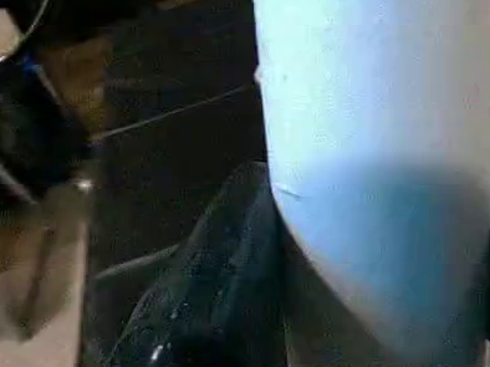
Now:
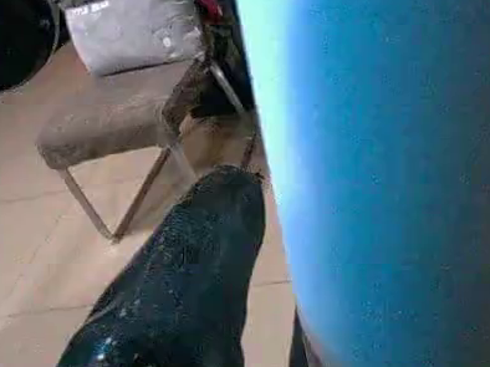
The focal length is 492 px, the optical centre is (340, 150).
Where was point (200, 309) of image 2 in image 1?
on the gripper
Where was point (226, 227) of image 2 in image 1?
on the gripper
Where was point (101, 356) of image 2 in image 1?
on the gripper
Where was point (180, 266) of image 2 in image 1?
on the gripper
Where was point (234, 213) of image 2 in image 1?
on the gripper
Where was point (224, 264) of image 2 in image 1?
on the gripper
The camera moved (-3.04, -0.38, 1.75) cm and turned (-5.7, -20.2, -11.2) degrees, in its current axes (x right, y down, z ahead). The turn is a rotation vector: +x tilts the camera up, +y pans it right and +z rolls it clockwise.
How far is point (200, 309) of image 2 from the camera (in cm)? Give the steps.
Same point in image 1: it moves with the camera, so can't triangulate
Estimated depth ≈ 6.3 cm
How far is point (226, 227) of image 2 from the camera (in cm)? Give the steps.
Same point in image 1: it moves with the camera, so can't triangulate
Estimated depth ≈ 7.5 cm
